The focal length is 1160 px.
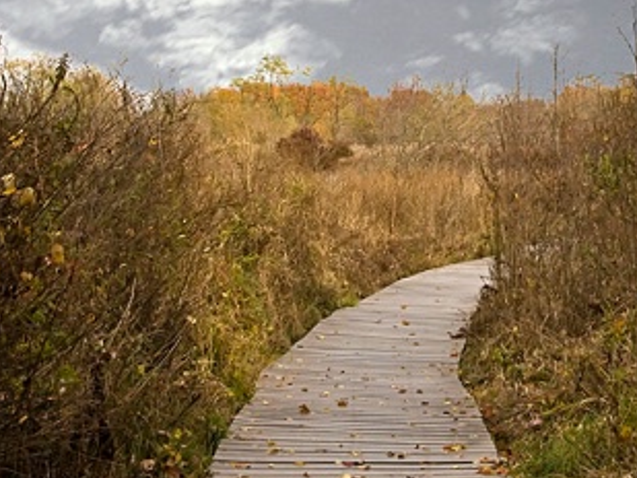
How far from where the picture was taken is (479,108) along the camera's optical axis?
28714 mm

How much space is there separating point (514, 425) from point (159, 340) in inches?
95.3

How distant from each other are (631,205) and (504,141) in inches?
160

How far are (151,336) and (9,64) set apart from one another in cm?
218

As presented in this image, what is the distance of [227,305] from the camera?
9954 mm

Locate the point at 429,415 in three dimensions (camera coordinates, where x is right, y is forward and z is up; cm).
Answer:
(77, 810, -121)

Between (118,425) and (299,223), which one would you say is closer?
(118,425)

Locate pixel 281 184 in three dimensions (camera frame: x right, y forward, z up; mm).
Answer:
(-420, 13111, 625)

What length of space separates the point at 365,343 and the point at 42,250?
6.02m

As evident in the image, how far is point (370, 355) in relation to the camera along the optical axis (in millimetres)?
9924

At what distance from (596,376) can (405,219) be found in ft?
30.6

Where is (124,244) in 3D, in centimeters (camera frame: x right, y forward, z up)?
(-114, 686, -3)

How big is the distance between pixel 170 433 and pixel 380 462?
1.28 m

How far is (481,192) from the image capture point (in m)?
17.7

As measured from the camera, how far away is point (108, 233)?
6333mm

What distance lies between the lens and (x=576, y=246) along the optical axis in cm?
933

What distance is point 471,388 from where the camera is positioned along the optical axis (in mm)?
9252

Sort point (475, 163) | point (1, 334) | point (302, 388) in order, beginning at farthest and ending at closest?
point (475, 163) > point (302, 388) > point (1, 334)

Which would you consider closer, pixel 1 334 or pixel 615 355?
pixel 1 334

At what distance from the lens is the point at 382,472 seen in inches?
270

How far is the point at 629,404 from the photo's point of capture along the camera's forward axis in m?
6.23

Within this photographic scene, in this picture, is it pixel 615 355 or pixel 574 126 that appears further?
pixel 574 126

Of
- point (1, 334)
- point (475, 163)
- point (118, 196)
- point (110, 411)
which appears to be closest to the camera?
point (1, 334)
